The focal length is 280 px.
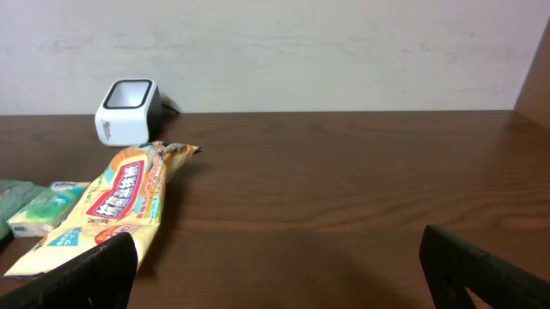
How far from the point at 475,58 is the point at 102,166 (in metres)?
0.717

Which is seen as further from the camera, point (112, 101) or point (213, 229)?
point (112, 101)

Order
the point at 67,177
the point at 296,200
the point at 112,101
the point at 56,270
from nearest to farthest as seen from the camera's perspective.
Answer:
the point at 56,270 < the point at 296,200 < the point at 67,177 < the point at 112,101

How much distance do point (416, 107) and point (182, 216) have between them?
53.3cm

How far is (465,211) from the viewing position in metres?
0.344

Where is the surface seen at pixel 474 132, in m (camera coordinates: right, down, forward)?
(0.386, -0.040, 0.527)

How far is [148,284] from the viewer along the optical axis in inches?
10.27

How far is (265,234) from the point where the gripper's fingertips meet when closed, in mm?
226

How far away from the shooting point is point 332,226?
0.323 meters

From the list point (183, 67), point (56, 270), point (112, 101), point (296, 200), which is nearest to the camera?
point (56, 270)

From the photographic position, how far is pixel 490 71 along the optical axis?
56.9 centimetres

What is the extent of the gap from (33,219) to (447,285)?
14.90 inches

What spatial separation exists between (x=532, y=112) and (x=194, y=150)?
673 mm

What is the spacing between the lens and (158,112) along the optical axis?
539mm

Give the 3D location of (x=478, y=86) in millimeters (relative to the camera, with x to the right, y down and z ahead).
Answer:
(435, -142, 584)

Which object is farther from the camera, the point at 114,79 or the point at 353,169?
the point at 114,79

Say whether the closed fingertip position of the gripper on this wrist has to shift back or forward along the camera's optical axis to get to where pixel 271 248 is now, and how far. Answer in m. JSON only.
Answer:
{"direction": "forward", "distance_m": 0.202}

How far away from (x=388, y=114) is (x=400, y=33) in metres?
0.163

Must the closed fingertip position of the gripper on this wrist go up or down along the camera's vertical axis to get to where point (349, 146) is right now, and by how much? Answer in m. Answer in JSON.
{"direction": "up", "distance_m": 0.047}

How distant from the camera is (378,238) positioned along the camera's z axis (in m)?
0.308

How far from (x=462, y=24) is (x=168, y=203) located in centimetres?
60.7

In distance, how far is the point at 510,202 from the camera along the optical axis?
1.174 feet

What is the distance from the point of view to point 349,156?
0.453m

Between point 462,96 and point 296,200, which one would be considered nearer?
point 296,200

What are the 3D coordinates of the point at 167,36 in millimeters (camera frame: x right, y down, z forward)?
(-201, -223, 529)

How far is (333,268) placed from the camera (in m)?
0.275

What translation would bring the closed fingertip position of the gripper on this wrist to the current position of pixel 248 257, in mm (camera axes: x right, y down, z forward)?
(-24, 73, 191)
